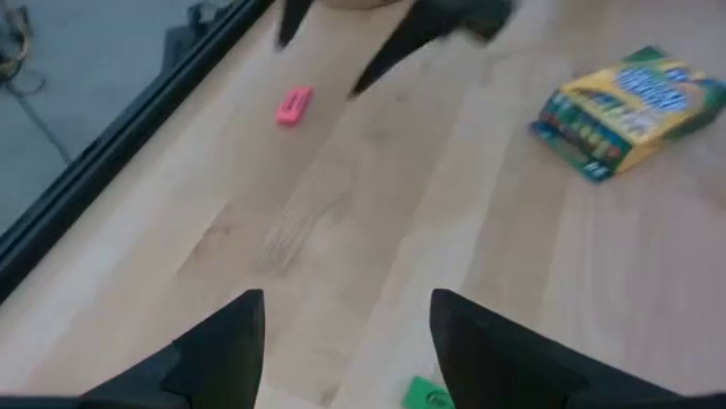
Operator: Should the hand be moved left or right to match up with the green eraser at (x=428, y=401)?
Robot: right
Operator: In this wrist-cam shot, is the crayon box at (x=645, y=101) right of the fingers?
Robot: yes
Operator: How does the arm need to move the fingertips, in the gripper frame, to reach the pink eraser at (x=291, y=109), in millimetres?
Robot: 29 millimeters to the left / 33 millimeters up / 300 millimeters forward
Operator: What distance along the pointing axis separates the jaws from the green eraser at (x=428, y=401), in millimetres?
Robot: roughly 91 millimeters
Operator: which way in the cam pic up or down so the jaws face the crayon box at (x=645, y=101)
Robot: up
Operator: Which vertical way does the arm shift, in its camera's picture, to aim straight at the green eraser at (x=428, y=401)?
Robot: down
Operator: Depth estimate for the crayon box at (x=645, y=101), please. (in millimetres)
Robot: roughly 307 millimeters
